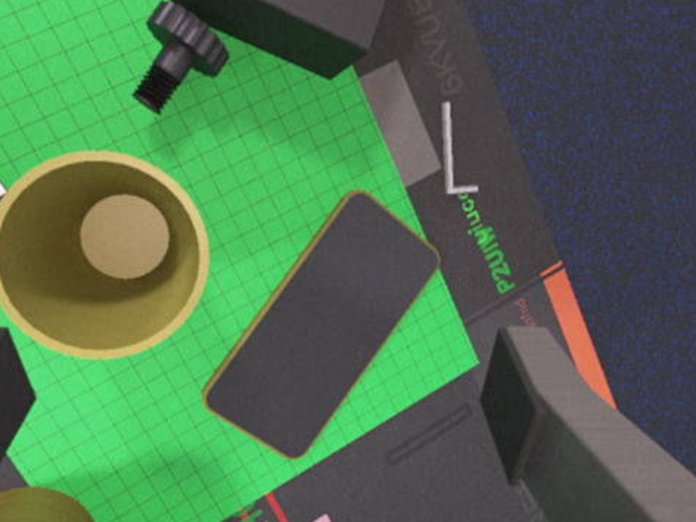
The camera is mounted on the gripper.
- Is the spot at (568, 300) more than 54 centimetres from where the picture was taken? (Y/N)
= N.
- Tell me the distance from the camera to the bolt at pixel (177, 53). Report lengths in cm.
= 23.1
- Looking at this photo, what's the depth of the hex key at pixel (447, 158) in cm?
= 30.8
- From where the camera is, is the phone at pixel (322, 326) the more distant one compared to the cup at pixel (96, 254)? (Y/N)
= Y.
